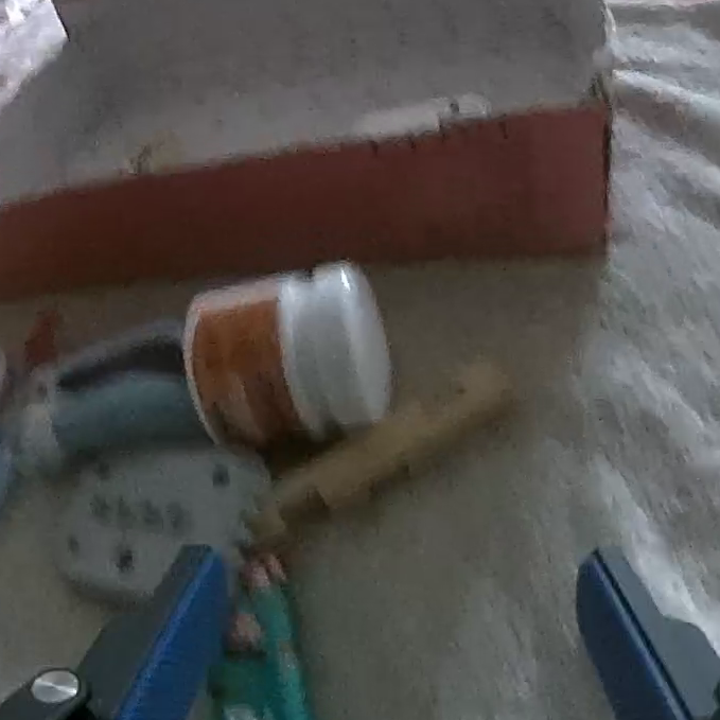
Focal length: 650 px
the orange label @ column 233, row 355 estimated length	3.9 centimetres
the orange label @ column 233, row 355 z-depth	14.8 centimetres
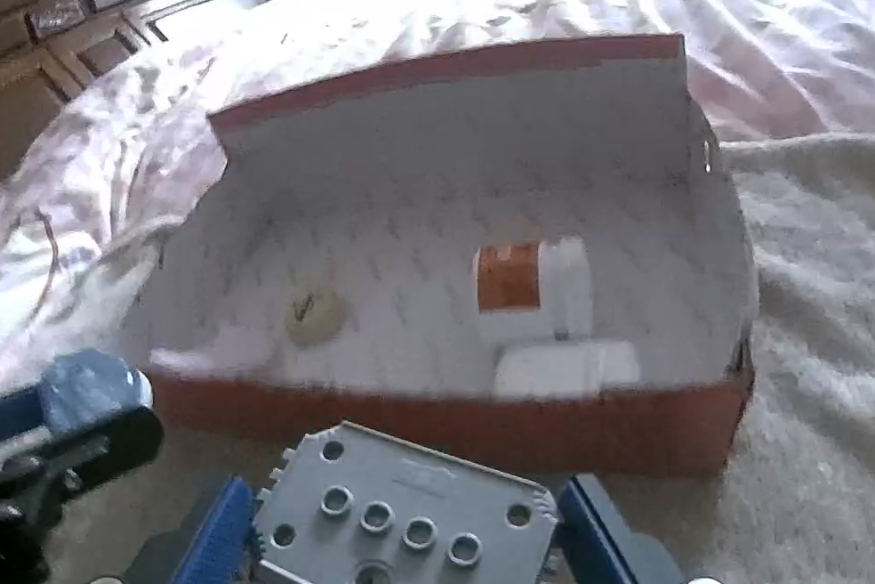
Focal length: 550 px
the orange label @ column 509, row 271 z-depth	19.6 centimetres
